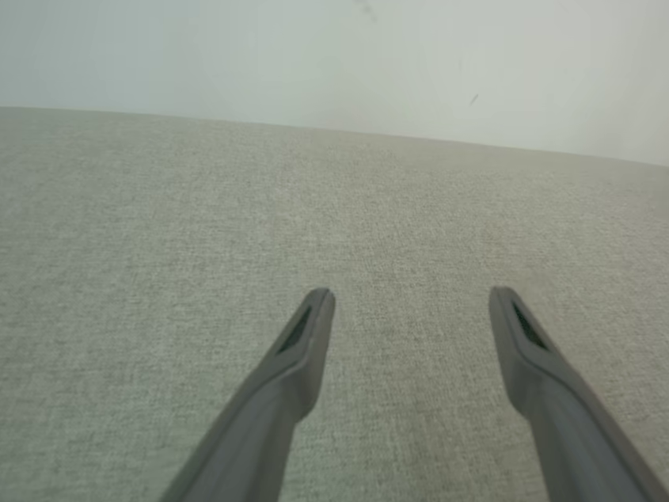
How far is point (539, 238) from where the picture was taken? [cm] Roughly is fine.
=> Depth: 21 centimeters.
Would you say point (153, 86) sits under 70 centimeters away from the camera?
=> yes
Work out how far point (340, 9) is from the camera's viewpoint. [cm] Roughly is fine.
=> Around 42 centimeters.
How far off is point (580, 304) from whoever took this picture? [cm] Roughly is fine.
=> Close to 17 centimeters.
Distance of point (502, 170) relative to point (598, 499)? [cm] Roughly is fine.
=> It's about 27 centimeters.
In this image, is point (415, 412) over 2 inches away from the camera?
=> yes
